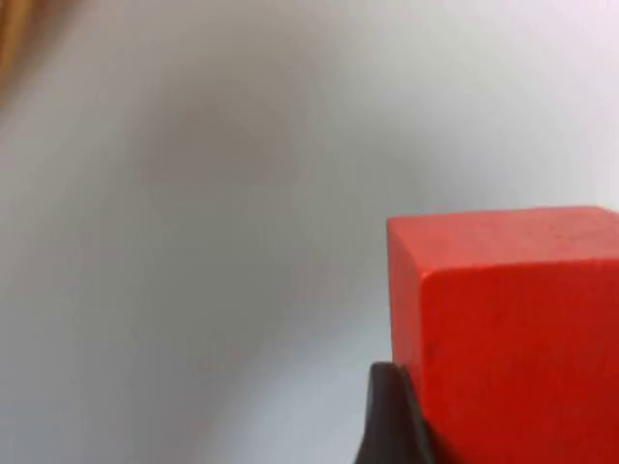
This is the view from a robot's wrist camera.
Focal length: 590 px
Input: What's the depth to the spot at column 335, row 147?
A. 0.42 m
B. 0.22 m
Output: B
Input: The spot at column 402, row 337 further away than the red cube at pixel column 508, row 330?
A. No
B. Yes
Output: B
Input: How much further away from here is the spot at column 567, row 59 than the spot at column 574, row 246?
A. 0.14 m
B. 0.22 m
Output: A
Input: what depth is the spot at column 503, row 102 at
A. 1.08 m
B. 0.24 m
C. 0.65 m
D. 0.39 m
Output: B
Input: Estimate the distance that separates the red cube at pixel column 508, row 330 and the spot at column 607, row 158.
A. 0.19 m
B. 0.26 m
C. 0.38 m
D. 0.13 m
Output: A
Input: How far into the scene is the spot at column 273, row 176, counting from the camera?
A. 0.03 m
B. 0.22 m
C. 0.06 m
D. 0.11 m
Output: B
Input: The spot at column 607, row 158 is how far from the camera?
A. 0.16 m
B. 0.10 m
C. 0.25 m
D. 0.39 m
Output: C
